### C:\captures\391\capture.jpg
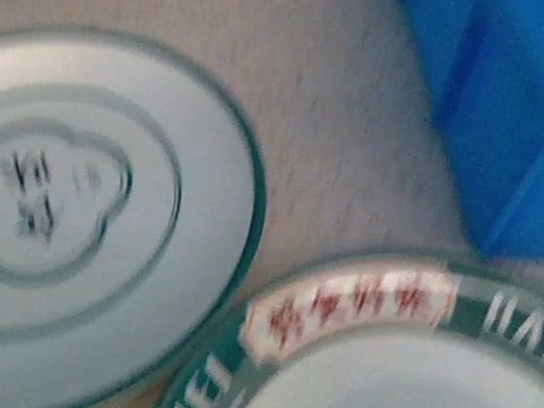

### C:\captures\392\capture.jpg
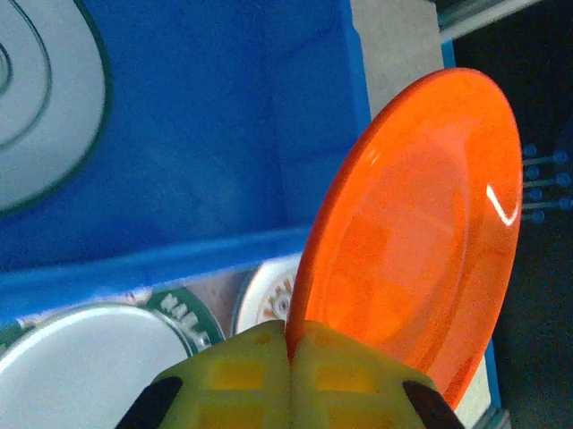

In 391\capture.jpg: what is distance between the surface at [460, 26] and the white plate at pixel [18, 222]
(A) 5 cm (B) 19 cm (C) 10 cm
(B) 19 cm
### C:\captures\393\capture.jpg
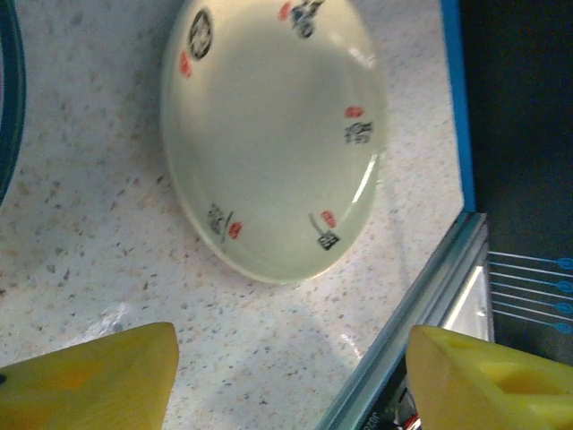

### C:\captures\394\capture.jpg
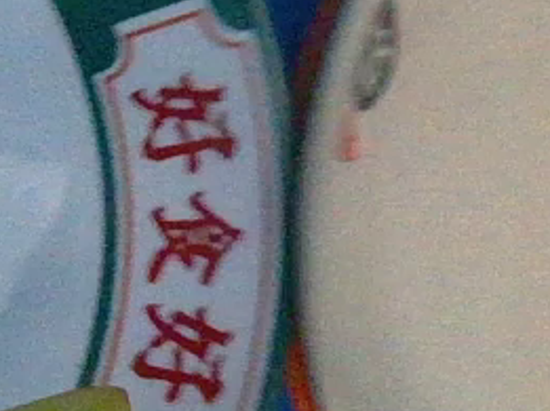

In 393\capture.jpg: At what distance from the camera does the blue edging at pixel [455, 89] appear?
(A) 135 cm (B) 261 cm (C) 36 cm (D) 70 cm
(C) 36 cm
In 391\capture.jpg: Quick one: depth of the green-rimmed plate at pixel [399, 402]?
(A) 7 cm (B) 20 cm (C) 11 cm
(B) 20 cm
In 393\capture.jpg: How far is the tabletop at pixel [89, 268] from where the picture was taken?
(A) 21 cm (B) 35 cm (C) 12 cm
(C) 12 cm
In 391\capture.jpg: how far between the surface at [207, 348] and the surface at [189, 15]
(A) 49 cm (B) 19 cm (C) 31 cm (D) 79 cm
(B) 19 cm
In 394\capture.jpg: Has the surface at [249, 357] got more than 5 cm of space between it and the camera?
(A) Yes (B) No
(A) Yes
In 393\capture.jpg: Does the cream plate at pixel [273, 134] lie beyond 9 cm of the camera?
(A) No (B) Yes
(B) Yes
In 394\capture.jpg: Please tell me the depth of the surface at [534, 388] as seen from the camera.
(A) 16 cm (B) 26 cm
(A) 16 cm
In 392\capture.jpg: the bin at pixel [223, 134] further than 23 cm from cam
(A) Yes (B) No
(A) Yes
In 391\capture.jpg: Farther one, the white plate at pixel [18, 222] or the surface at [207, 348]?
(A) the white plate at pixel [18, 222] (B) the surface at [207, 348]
(A) the white plate at pixel [18, 222]
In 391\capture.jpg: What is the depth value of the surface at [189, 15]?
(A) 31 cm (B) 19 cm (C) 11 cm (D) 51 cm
(A) 31 cm
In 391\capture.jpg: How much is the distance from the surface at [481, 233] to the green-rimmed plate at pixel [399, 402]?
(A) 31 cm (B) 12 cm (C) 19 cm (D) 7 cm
(D) 7 cm
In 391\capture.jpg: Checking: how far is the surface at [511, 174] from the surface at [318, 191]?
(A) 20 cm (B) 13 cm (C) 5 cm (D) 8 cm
(D) 8 cm
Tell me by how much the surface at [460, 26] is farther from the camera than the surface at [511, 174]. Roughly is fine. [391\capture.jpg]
4 cm
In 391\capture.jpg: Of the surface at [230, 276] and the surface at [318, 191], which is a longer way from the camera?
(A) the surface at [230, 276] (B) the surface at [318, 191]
(B) the surface at [318, 191]
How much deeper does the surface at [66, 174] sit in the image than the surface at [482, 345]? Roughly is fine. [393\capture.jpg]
4 cm
